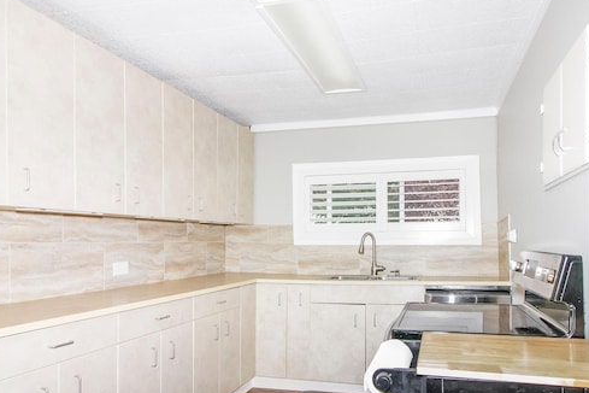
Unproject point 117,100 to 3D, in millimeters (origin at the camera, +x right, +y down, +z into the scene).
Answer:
(-971, -525, 2959)

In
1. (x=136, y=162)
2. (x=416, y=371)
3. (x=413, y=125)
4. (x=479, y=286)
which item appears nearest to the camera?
(x=416, y=371)

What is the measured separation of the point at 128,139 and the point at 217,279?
1618mm

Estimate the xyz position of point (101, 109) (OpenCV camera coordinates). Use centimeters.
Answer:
(-101, -46, 282)

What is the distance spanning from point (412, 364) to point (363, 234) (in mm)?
2966

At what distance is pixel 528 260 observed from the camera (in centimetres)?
241

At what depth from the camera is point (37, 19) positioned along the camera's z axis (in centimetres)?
237

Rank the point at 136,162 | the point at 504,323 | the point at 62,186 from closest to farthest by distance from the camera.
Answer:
the point at 504,323, the point at 62,186, the point at 136,162

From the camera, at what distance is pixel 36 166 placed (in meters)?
2.36

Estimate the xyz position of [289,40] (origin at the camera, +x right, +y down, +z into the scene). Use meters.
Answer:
(-0.03, -0.82, 2.88)

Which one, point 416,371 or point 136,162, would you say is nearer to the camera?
point 416,371

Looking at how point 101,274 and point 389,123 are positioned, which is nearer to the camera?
point 101,274

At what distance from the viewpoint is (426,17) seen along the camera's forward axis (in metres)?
2.67

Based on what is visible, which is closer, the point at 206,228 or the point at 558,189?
the point at 558,189

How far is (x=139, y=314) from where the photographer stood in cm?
275

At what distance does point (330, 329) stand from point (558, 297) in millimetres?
2594

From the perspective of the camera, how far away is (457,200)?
466 cm

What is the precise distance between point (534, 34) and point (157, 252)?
281 centimetres

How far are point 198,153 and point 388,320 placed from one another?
1886 millimetres

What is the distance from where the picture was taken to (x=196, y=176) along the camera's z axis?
3939 millimetres

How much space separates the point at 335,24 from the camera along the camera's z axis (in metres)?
2.73

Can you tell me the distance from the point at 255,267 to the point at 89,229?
2.06m

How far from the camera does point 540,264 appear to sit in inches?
83.9
